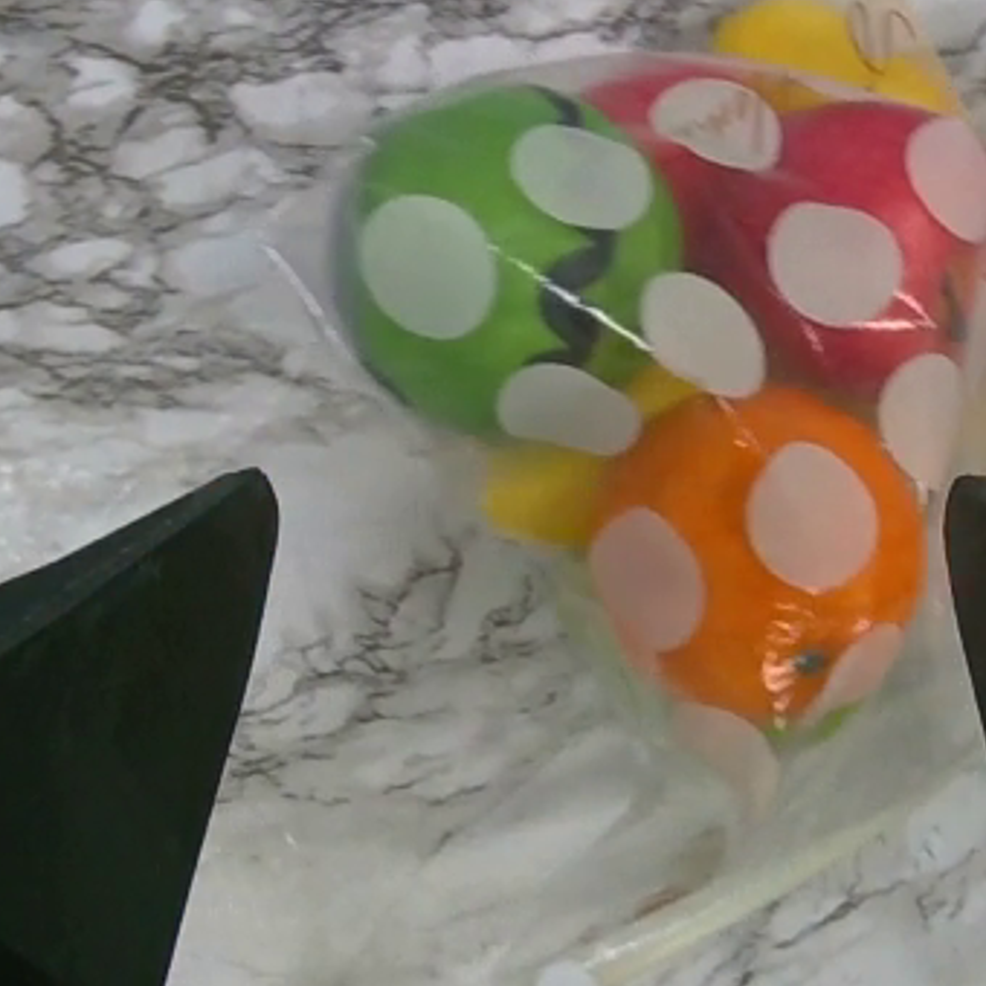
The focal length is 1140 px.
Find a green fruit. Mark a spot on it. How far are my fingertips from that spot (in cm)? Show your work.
Where the fingertips would meet: pixel (607, 500), depth: about 14.9 cm
Green fruit: pixel (511, 227), depth: about 22.2 cm
Ahead = object depth - fingertip depth = 22.2 - 14.9 = 7.3 cm
Right of the fingertips: about -2.2 cm
Down from the fingertips: about -4.4 cm
Distance = sqrt(ahead^2 + right^2 + down^2) = sqrt(7.3^2 + (-2.2)^2 + (-4.4)^2) = 8.8 cm
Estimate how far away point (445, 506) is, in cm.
34.3
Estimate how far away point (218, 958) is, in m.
0.316
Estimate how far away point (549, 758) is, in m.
0.345
